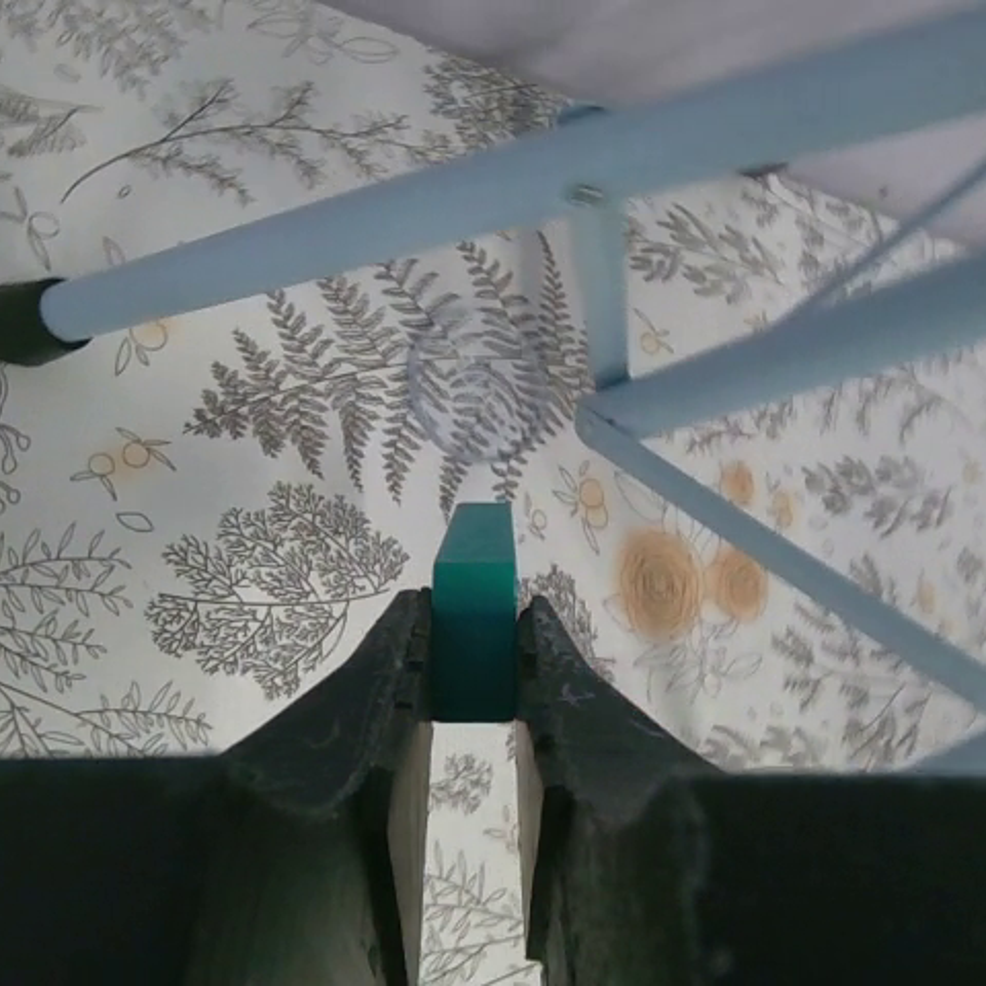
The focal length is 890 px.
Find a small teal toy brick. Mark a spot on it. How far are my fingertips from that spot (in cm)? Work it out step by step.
Where the fingertips would meet: at (471, 614), depth ≈ 14.9 cm
Small teal toy brick: at (471, 676), depth ≈ 13.5 cm
Ahead = object depth - fingertip depth = 13.5 - 14.9 = -1.4 cm
Right of the fingertips ≈ 0.0 cm
Down from the fingertips ≈ 0.8 cm
Distance = √(ahead² + right² + down²) = √((-1.4)² + 0.0² + 0.8²) = 1.6 cm
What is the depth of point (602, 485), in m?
0.313
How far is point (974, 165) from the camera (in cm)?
39.8
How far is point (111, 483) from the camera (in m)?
0.228
